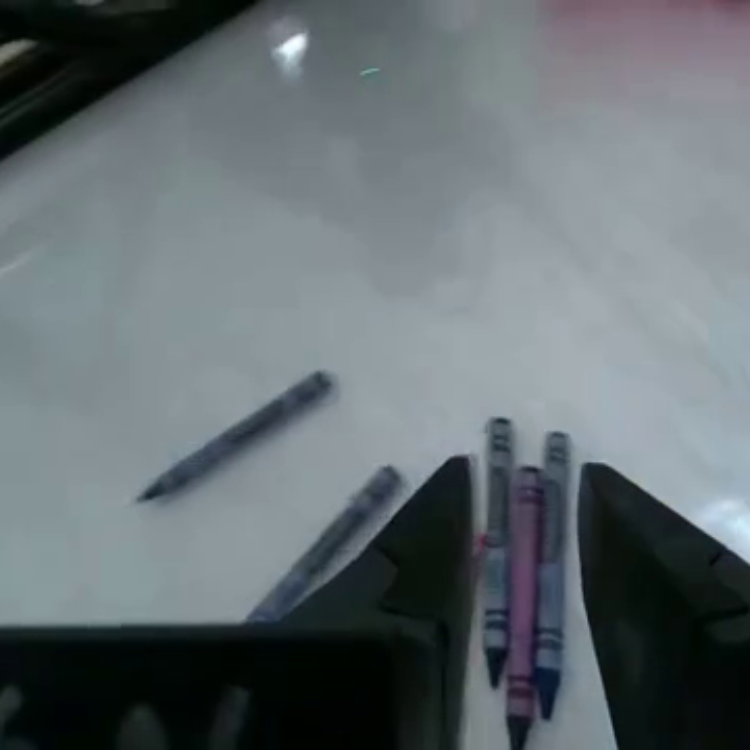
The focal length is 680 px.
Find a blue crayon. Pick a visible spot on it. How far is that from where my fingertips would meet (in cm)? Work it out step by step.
Where the fingertips would meet: at (526, 492), depth: about 10.9 cm
Blue crayon: at (313, 388), depth: about 28.5 cm
Forward = object depth - fingertip depth = 28.5 - 10.9 = 17.6 cm
Right of the fingertips: about -7.2 cm
Down from the fingertips: about -1.4 cm
Total distance = sqrt(forward^2 + right^2 + down^2) = sqrt(17.6^2 + (-7.2)^2 + (-1.4)^2) = 19.1 cm
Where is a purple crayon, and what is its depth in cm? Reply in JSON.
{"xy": [526, 513], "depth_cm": 23.4}
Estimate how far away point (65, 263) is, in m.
0.380
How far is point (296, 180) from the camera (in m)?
0.362
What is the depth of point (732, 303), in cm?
25.6
